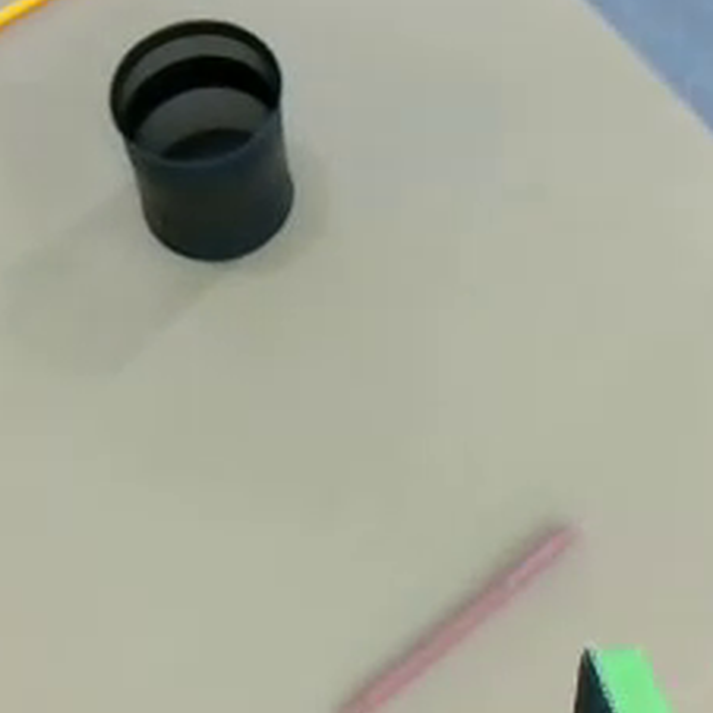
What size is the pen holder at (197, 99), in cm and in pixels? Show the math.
Physical span ~ 12.0 cm
Edges: (188, 25), (214, 260)
Apparent span = sqrt((214 - 188)**2 + (260 - 25)**2) = 236 px
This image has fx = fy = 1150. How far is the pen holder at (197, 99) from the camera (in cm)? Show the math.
Distance = focal length * physical span / apparent span = 1150 * 12.0 / 236 = 58.5 cm
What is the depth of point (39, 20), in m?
0.670
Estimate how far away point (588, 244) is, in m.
0.583
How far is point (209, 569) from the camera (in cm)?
53.8
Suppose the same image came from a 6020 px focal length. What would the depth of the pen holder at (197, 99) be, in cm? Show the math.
Distance = focal length * physical span / apparent span = 6020 * 12.0 / 236 = 306.1 cm
